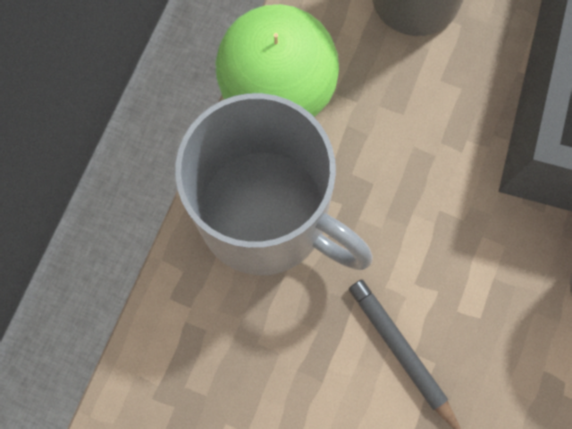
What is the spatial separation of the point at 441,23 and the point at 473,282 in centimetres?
17.9

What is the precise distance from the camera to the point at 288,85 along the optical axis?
45.2 cm

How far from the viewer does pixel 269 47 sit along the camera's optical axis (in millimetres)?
450

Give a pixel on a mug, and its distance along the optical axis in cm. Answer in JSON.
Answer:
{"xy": [264, 186], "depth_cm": 50.3}

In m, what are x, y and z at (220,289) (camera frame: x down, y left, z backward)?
(0.049, 0.043, -0.492)

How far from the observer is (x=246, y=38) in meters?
0.455

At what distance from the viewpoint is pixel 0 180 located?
3.335ft

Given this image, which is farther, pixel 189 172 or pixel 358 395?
pixel 358 395

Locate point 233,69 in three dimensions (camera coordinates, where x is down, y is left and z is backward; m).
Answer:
(-0.089, 0.032, -0.458)

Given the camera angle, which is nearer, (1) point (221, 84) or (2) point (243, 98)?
(2) point (243, 98)

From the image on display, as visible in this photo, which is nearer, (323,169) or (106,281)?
(323,169)

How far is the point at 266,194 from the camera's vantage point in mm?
502

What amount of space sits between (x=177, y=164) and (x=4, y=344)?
0.954 meters

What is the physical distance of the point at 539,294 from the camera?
49.0 cm

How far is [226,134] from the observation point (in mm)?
455

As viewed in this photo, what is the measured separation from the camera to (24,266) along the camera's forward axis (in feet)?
3.961

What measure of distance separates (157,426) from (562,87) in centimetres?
32.4

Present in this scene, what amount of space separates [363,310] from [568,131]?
0.189m
